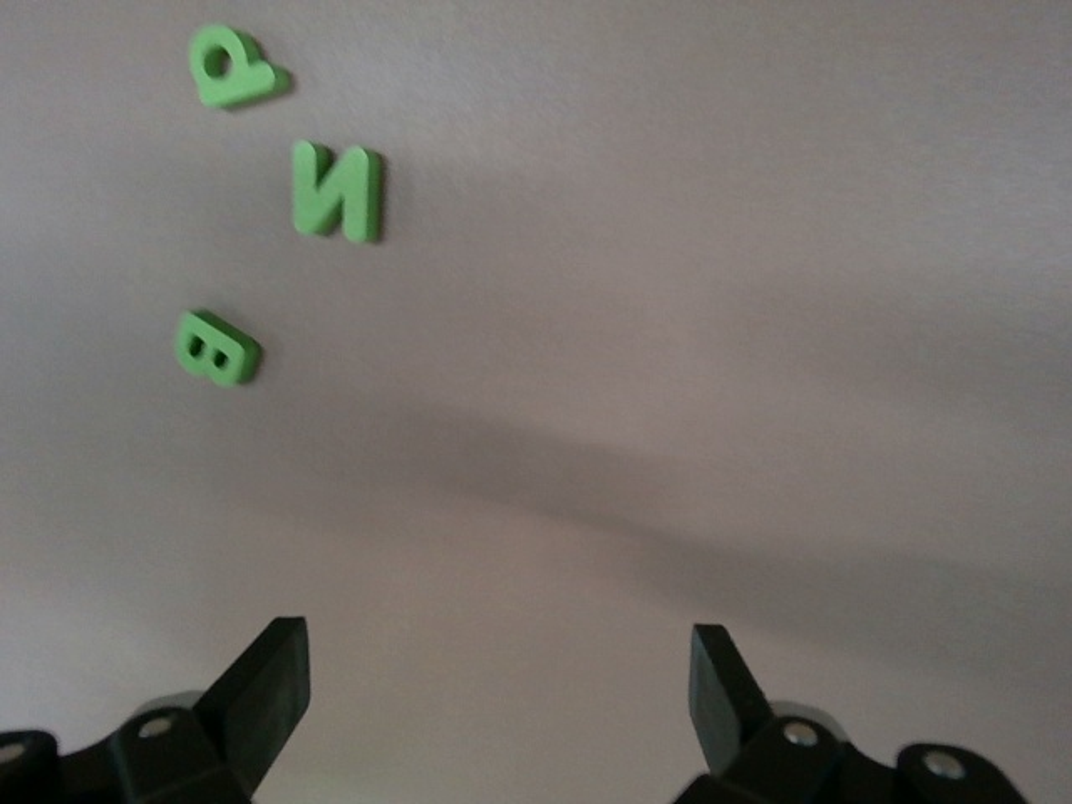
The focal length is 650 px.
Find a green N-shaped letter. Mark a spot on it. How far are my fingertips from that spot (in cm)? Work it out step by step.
Where the fingertips would meet: pixel (500, 654), depth ≈ 16.4 cm
Green N-shaped letter: pixel (340, 191), depth ≈ 22.5 cm
Forward = object depth - fingertip depth = 22.5 - 16.4 = 6.1 cm
Right of the fingertips ≈ -5.9 cm
Down from the fingertips ≈ -13.8 cm
Straight-line distance = sqrt(forward^2 + right^2 + down^2) = sqrt(6.1^2 + (-5.9)^2 + (-13.8)^2) = 16.2 cm
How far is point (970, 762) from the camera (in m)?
0.095
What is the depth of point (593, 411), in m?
0.232
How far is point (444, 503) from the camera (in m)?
0.259
